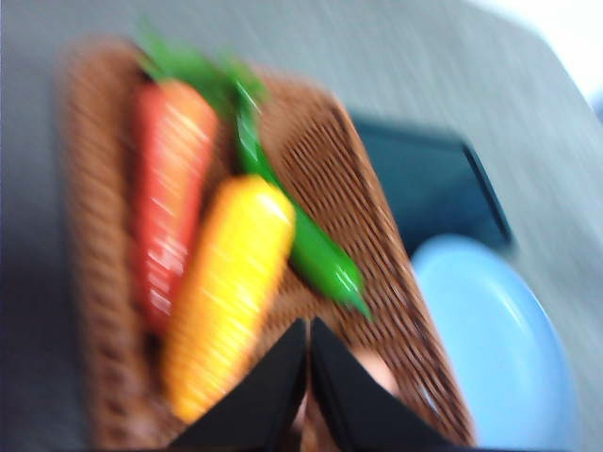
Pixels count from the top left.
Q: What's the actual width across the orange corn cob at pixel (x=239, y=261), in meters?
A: That'd be about 0.048 meters.
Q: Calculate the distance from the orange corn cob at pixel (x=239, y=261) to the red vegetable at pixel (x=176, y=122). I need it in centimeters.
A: I'd say 8.6 centimeters.
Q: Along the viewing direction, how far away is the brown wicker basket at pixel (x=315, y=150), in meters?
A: It's about 0.342 meters away.
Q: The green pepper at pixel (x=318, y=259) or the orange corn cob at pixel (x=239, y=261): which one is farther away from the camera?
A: The green pepper, by depth.
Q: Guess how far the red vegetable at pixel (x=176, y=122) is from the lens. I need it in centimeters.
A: It's about 24.0 centimeters away.
